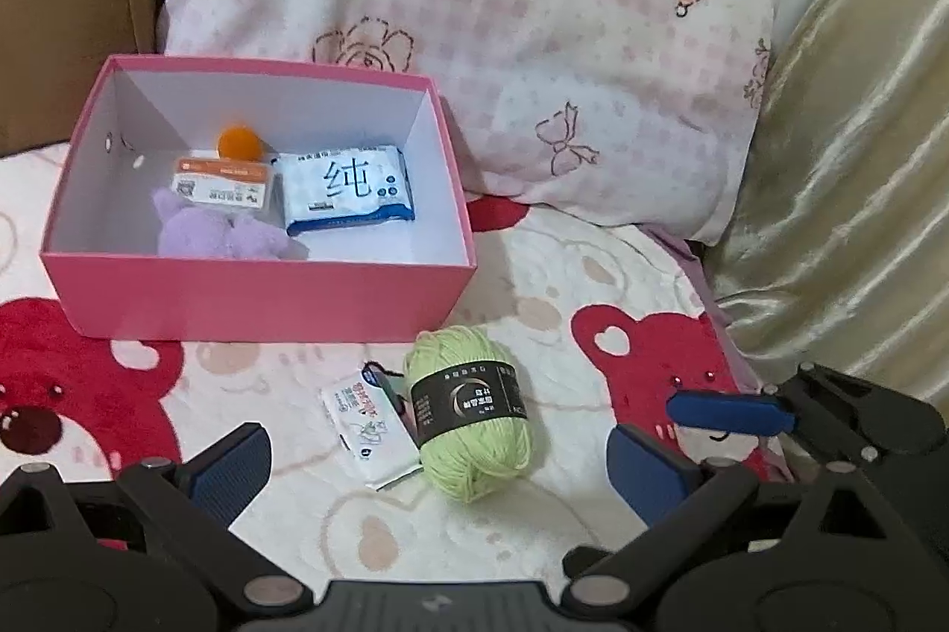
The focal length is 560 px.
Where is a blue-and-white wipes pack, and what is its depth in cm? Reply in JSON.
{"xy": [349, 189], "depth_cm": 48.0}
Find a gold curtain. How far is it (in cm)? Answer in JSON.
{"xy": [874, 137], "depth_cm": 60.4}
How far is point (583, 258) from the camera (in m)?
0.55
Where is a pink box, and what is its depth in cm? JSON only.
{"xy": [254, 294], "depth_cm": 34.6}
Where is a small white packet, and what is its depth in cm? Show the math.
Pixel: (371, 428)
Endpoints: (345, 382), (398, 478)
Size in the image = √((398 − 345)² + (478 − 382)²) = 110 px
True size ≈ 7.8 cm
Depth = focal length × true size ÷ size in the image = 560 × 7.8 ÷ 110 = 39.7 cm
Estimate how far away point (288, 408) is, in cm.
38.6
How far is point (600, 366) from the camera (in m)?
0.48
